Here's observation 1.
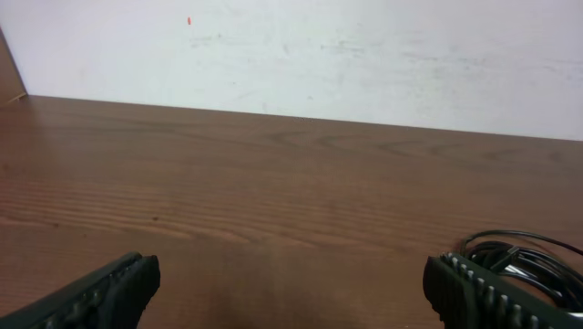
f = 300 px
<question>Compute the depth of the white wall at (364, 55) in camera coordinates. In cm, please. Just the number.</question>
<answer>54.8</answer>
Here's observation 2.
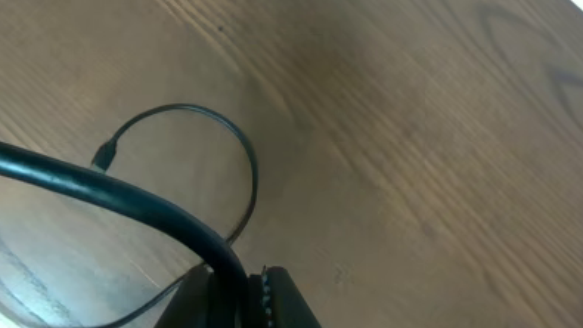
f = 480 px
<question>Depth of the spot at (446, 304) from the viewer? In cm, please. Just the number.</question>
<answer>48.4</answer>
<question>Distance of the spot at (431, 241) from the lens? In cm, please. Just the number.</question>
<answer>48.8</answer>
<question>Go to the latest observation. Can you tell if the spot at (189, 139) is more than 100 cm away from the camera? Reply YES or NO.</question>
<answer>NO</answer>
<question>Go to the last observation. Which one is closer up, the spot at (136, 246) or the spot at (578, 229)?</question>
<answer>spot at (136, 246)</answer>
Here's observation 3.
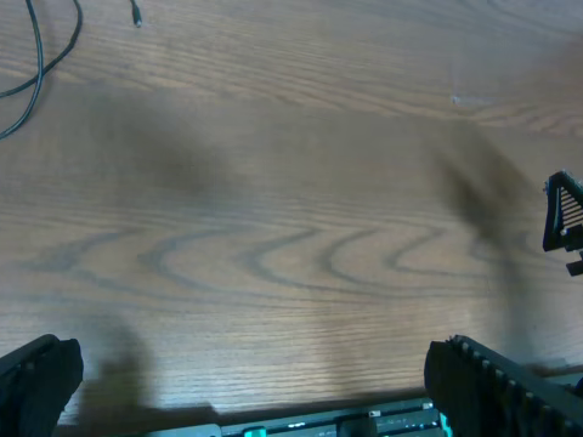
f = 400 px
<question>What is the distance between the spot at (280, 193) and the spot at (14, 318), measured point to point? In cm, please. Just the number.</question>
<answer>31.8</answer>
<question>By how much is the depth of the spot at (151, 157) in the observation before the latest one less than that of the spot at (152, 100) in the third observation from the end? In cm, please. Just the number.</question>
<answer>19.1</answer>
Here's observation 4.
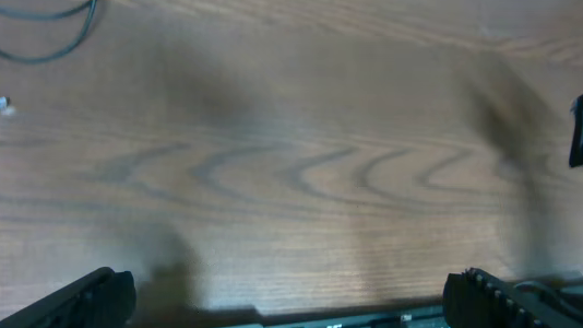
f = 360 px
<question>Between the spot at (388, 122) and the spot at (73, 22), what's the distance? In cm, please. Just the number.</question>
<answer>42.4</answer>
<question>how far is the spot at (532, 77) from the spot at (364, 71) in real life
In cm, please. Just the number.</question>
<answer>33.4</answer>
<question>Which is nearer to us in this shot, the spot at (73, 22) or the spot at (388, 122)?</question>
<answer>spot at (73, 22)</answer>
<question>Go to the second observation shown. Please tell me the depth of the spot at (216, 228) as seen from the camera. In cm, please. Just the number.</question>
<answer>42.2</answer>
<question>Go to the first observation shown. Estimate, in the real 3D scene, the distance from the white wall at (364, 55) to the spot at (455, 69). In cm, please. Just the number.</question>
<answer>17.8</answer>
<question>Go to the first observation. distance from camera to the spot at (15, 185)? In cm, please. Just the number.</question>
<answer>36.5</answer>
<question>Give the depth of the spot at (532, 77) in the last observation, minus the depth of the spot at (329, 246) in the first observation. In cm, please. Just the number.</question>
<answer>29.6</answer>
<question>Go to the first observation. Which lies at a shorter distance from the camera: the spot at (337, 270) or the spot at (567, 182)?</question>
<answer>spot at (337, 270)</answer>
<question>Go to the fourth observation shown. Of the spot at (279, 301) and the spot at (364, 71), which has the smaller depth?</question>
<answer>spot at (279, 301)</answer>
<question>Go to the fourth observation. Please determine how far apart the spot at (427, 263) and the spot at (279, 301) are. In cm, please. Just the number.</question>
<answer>20.6</answer>
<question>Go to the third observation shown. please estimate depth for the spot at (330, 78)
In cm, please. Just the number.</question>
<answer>58.8</answer>
